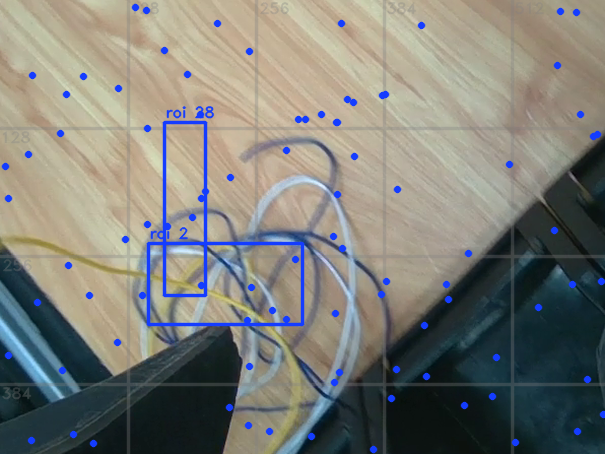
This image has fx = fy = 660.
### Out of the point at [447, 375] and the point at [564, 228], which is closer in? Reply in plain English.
The point at [564, 228] is closer.

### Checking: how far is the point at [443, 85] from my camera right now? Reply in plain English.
Its depth is about 32.5 centimetres.

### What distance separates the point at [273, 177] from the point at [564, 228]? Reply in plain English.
Somewhere around 17.2 centimetres.

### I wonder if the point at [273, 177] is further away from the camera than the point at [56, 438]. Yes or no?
yes

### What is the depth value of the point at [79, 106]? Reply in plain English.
It's about 43.1 centimetres away.

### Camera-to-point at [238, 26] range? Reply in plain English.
Depth: 37.9 centimetres.

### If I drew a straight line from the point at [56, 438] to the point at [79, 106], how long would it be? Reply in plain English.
The distance is about 37.1 centimetres.

